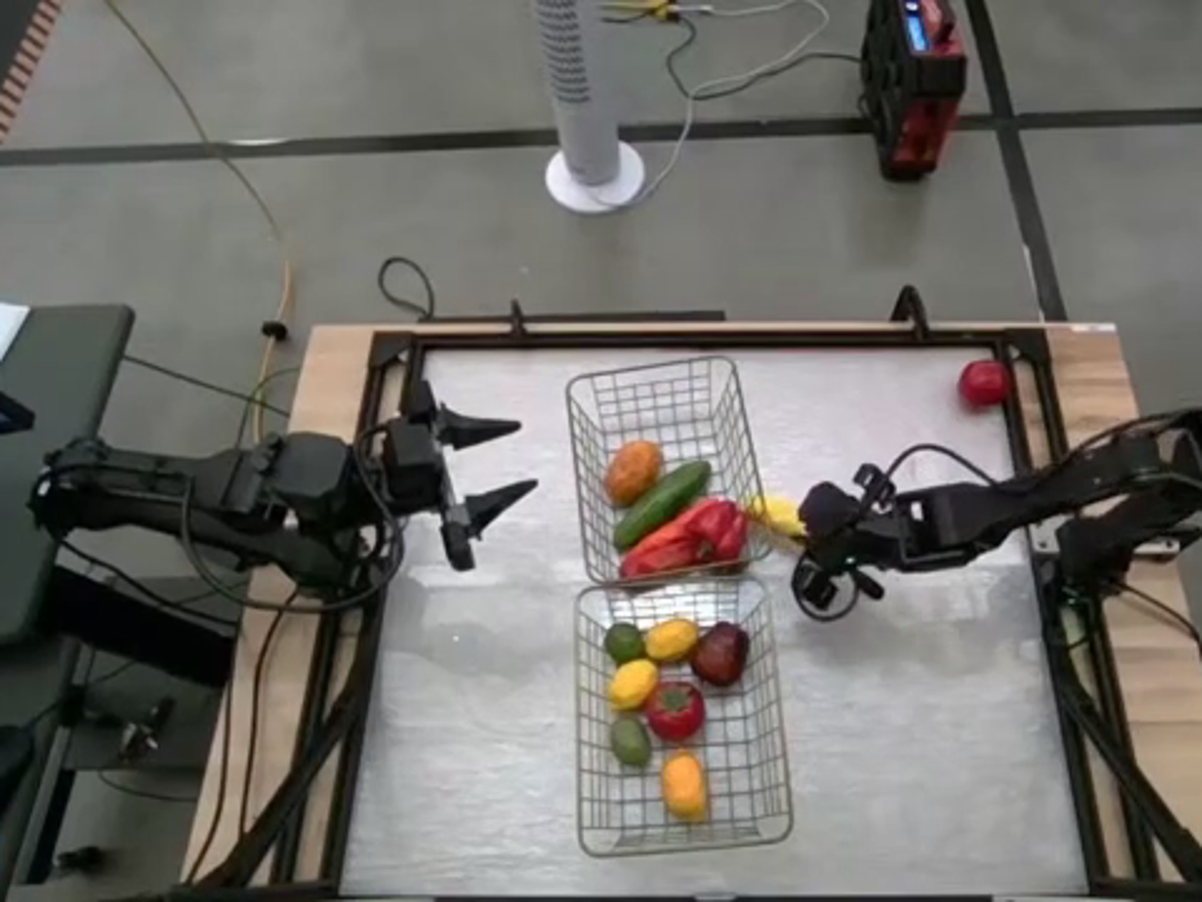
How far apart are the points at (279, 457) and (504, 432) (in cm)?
21.0
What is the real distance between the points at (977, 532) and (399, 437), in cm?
54.0
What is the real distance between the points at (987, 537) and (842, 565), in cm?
21.2
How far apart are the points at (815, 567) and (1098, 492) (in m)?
0.317
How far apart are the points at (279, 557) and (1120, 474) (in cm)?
86.0
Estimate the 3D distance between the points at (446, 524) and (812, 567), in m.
0.411
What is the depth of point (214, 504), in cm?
70.4
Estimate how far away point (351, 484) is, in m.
0.692
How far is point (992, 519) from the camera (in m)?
0.762
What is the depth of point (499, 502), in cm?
75.3
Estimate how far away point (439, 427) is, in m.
0.776
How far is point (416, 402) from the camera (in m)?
0.761
